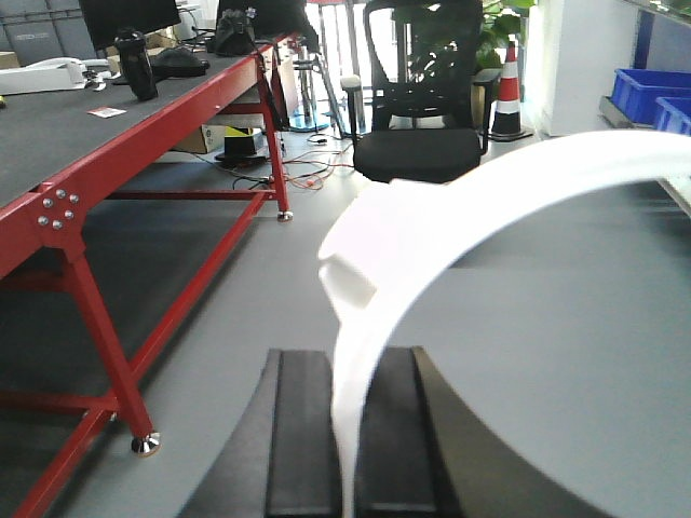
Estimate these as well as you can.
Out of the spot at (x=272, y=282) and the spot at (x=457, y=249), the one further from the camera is the spot at (x=272, y=282).
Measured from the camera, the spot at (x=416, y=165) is 6.7 feet away.
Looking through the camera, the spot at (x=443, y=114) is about 7.8 feet away.
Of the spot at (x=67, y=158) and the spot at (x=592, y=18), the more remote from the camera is the spot at (x=592, y=18).
